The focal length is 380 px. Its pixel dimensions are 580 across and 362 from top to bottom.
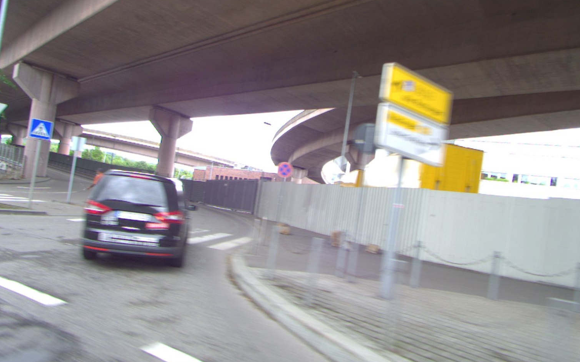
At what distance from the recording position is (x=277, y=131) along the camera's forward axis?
211ft

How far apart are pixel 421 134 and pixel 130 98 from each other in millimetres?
50787

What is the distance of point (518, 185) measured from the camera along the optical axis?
51.5m

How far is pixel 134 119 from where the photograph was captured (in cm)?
5759

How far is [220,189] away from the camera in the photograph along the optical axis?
3471cm

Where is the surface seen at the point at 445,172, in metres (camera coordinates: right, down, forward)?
(6.18, -0.31, 15.24)

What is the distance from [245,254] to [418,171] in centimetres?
897

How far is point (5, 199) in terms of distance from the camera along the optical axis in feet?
50.8

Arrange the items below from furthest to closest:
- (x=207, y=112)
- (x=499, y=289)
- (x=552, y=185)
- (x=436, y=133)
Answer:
(x=552, y=185)
(x=207, y=112)
(x=499, y=289)
(x=436, y=133)

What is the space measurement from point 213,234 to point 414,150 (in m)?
9.21

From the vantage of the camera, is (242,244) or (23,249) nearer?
(23,249)

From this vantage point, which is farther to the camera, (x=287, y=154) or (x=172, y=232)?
(x=287, y=154)

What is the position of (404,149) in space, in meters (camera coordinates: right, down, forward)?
(1.86, -0.50, 6.23)

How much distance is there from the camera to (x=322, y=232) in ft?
63.1

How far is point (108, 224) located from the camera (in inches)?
246

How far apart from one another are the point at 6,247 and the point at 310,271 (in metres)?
5.79

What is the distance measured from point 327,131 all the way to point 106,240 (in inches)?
1847

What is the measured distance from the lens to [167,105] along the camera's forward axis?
44430 millimetres

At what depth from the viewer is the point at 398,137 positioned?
6.15 m

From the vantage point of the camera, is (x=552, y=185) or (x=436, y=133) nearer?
(x=436, y=133)

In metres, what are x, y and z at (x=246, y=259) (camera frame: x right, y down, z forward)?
(-0.98, 1.71, 8.48)

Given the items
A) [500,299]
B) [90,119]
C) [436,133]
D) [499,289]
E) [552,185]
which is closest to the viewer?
[436,133]

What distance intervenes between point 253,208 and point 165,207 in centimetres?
2107
